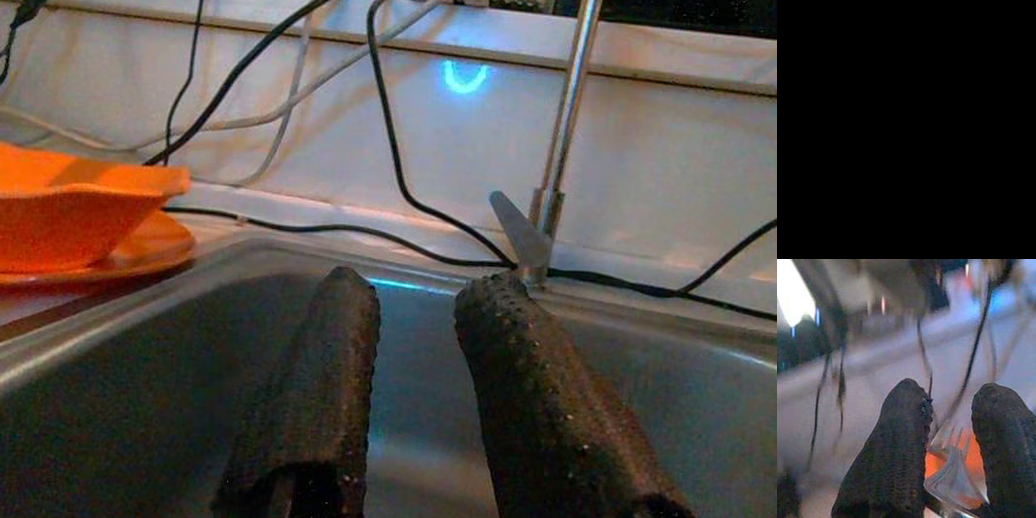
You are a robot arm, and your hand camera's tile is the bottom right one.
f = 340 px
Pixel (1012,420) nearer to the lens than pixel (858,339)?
yes
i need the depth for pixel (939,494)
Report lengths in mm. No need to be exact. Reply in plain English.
About 78 mm.
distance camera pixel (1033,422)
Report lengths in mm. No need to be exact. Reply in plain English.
Around 75 mm.
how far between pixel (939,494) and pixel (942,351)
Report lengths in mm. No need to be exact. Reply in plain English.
Straight line: 502 mm.
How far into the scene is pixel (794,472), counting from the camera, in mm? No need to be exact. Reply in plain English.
The camera is 638 mm from pixel (794,472).
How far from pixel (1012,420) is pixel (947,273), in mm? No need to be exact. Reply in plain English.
About 600 mm apart.
